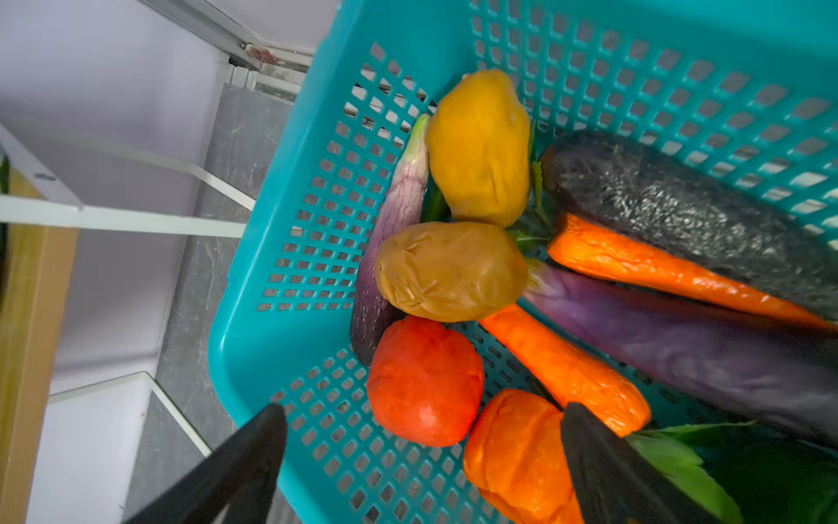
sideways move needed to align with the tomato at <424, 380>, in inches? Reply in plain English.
Should be 0.1 in to the right.

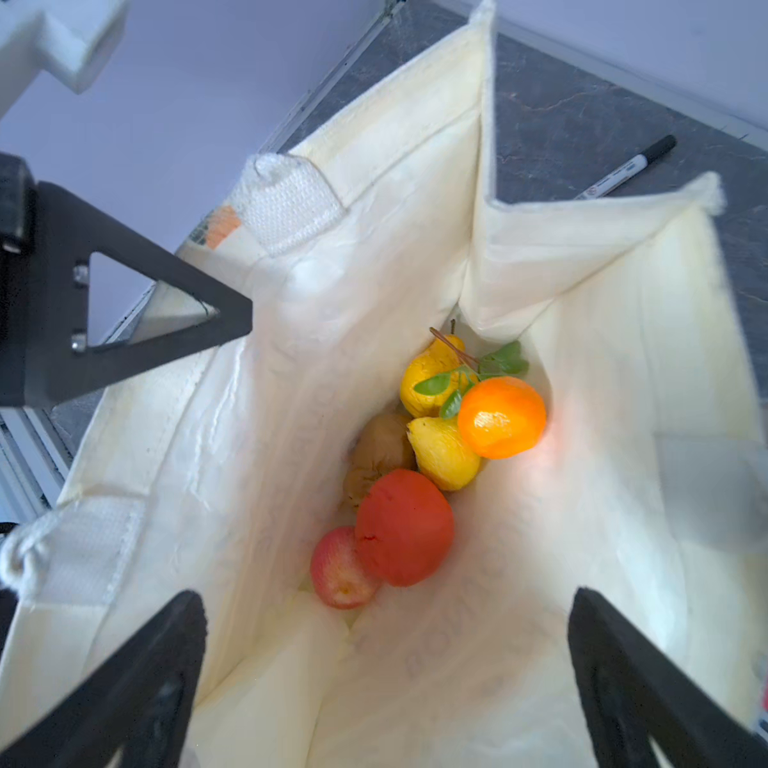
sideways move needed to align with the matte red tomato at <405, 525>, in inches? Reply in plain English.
Should be 0.7 in to the right.

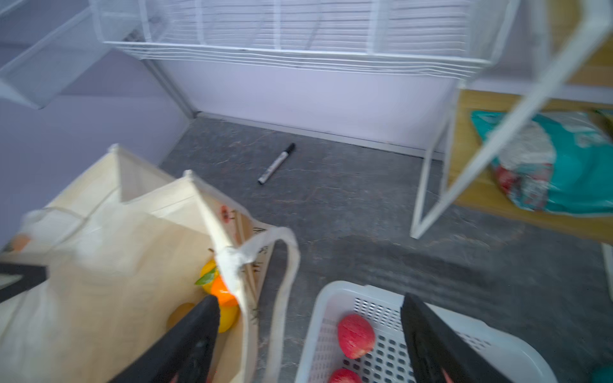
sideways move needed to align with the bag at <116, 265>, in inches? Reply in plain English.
Should be 10.0 in to the left.

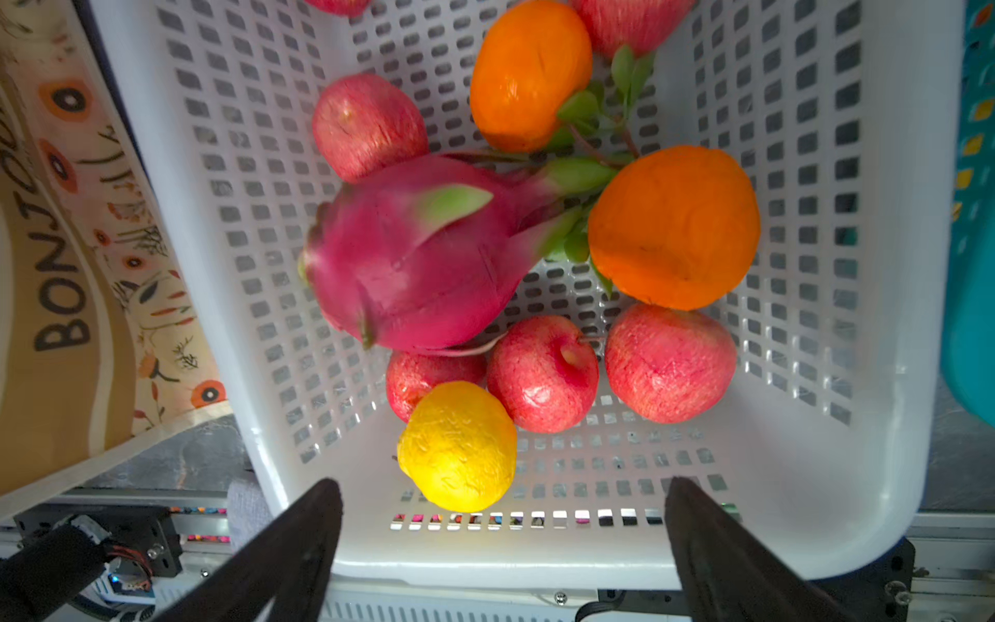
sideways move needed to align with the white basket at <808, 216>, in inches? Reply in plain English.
Should be 4.6 in to the right.

